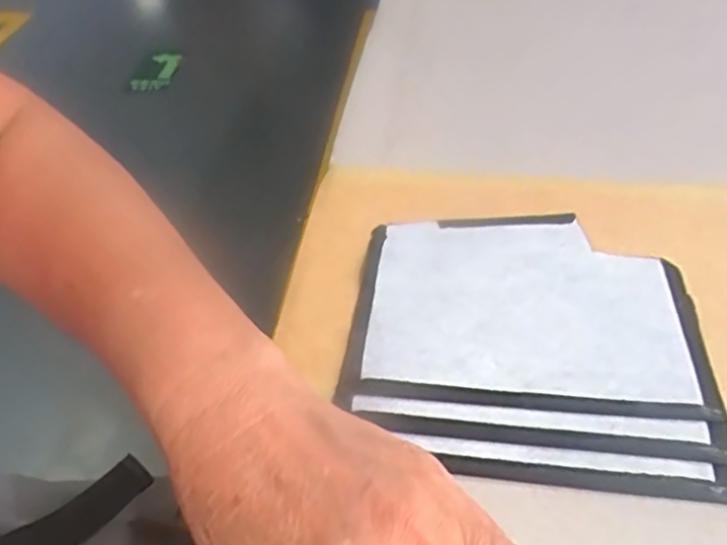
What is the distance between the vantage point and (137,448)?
428mm

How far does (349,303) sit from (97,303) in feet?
0.43

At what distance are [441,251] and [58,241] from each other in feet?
0.65

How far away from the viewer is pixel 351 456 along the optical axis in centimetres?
20.8

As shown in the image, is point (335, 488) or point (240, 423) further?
point (240, 423)

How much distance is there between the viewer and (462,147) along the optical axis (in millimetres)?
907

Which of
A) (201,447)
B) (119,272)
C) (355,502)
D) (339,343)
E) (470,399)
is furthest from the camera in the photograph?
(339,343)

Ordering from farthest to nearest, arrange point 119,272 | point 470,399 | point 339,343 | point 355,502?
point 339,343 → point 470,399 → point 119,272 → point 355,502

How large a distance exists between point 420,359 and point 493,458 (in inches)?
2.31

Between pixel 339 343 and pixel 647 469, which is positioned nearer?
pixel 647 469

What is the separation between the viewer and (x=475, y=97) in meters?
0.86

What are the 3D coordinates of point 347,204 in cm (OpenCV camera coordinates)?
(-1.0, -4.3, 41.4)

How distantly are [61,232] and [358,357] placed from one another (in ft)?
0.47

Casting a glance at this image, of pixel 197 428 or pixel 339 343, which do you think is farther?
pixel 339 343

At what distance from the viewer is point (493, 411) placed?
0.961ft

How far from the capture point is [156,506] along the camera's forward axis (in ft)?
1.35

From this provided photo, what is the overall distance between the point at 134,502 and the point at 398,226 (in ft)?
0.78

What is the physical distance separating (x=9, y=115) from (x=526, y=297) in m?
0.27

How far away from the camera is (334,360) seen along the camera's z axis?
0.32m

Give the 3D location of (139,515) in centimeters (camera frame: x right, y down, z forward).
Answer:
(-13.7, 14.9, 40.6)

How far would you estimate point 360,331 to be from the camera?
1.098 ft

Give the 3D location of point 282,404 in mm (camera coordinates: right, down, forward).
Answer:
(-27, 45, 224)

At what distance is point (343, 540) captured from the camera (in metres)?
0.18
